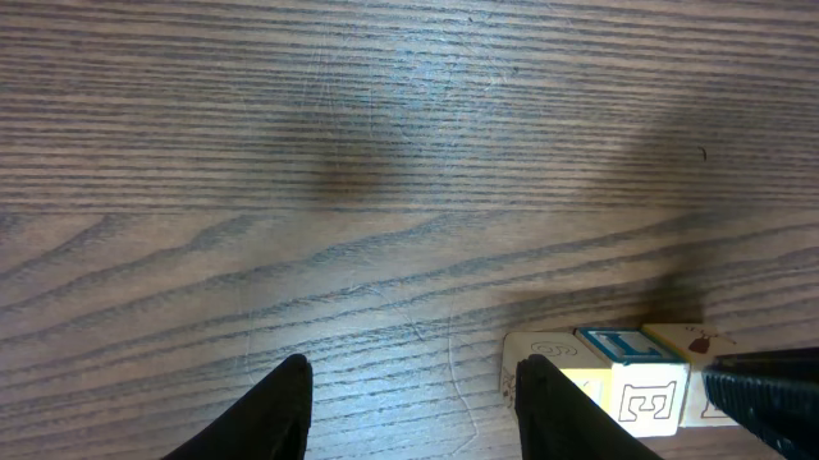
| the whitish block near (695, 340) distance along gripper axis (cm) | 5.6 |
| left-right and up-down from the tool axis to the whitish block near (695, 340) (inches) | 4.4 to the right; 1.5 down |
